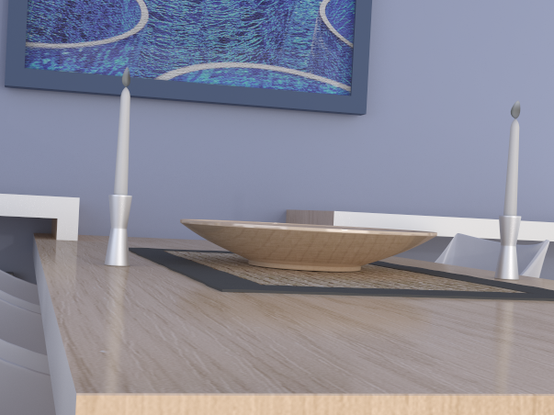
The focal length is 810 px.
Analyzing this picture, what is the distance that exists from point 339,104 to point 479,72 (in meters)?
0.61

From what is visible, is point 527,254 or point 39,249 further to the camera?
point 527,254

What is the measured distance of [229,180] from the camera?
2.87 meters

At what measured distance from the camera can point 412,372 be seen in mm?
567

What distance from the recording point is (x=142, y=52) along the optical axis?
271 cm

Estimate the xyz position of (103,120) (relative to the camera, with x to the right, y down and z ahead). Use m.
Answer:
(-0.59, -0.30, 2.73)

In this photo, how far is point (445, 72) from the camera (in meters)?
3.12

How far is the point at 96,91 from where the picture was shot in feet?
8.72

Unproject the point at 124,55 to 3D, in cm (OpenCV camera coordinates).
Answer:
(-51, -51, 268)

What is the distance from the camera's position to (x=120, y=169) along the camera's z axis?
1394mm

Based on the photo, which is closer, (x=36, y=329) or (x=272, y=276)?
(x=272, y=276)

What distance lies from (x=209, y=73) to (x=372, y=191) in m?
0.75

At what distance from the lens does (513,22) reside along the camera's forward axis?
10.5 feet

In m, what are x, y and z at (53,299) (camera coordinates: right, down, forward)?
(-0.24, 0.10, 0.85)

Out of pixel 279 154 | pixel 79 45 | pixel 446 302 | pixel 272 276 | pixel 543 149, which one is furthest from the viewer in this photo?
pixel 543 149

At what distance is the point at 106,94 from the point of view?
2.68 meters

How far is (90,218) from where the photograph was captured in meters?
2.72

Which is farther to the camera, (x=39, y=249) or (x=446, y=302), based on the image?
(x=39, y=249)

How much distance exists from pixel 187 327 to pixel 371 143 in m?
2.38

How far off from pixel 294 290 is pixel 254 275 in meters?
0.24

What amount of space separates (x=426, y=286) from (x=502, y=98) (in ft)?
6.76

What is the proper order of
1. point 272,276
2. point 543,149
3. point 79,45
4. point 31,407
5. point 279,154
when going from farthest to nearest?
1. point 543,149
2. point 279,154
3. point 79,45
4. point 272,276
5. point 31,407

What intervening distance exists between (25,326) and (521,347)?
109 cm
